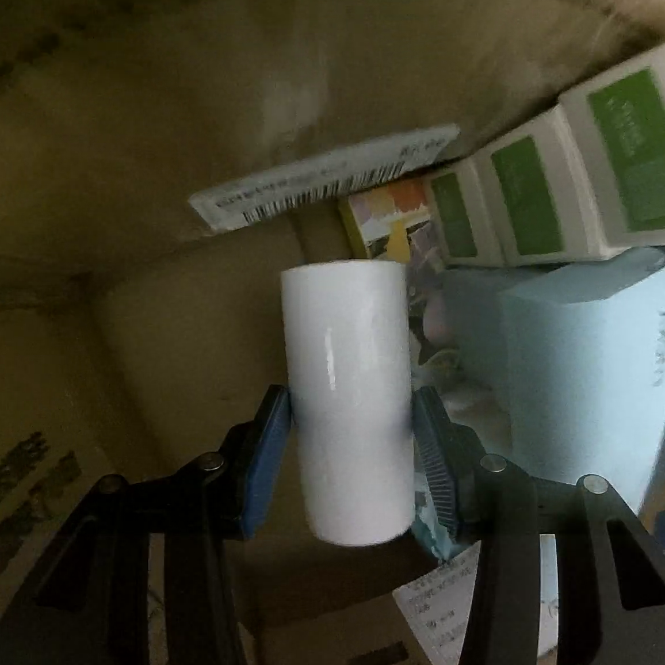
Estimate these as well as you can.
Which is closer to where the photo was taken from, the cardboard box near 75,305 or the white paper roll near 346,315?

white paper roll

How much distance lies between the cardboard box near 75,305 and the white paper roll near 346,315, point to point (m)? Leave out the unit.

0.164

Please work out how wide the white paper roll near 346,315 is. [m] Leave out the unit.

0.037

